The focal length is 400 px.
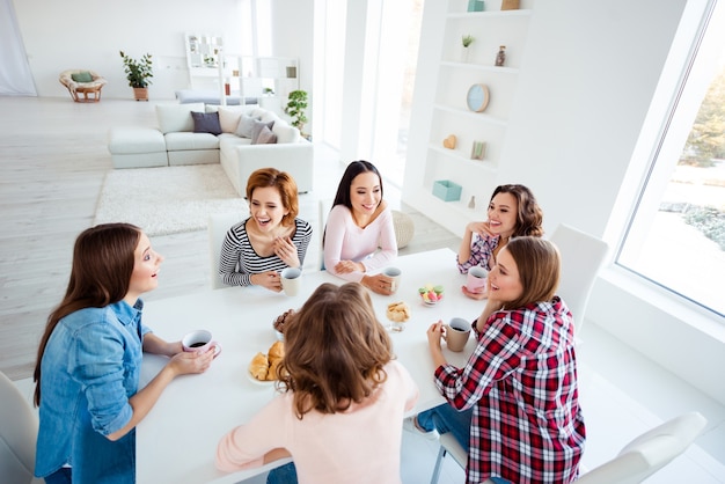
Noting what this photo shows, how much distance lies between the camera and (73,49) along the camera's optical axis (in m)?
10.0

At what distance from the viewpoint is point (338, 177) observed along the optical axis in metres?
5.47

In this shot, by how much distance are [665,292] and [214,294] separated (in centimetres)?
261

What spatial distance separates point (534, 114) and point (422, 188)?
155cm

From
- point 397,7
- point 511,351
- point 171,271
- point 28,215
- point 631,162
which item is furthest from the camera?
point 397,7

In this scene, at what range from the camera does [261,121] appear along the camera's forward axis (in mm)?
5191

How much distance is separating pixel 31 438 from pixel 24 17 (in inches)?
486

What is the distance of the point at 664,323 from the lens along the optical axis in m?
2.36

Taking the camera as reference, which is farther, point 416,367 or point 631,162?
point 631,162

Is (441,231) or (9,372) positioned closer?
(9,372)

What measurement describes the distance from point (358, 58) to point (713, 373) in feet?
15.7

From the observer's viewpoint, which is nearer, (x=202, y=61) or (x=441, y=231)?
(x=441, y=231)

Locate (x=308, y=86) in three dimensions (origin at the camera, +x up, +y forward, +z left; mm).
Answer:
(2734, 7105, 945)

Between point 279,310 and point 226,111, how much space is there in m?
4.97

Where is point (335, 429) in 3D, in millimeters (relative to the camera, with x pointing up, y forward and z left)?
(-368, 796, 54)

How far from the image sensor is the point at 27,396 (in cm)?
189

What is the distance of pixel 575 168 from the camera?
2.76 m

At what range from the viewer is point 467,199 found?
13.0 feet

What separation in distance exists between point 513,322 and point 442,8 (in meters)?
3.48

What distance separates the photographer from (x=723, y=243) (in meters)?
2.33

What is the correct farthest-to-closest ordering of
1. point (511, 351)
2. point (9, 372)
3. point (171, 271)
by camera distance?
1. point (171, 271)
2. point (9, 372)
3. point (511, 351)

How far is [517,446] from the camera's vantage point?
3.57ft

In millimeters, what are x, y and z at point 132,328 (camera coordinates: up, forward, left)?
(-236, 1107, 629)
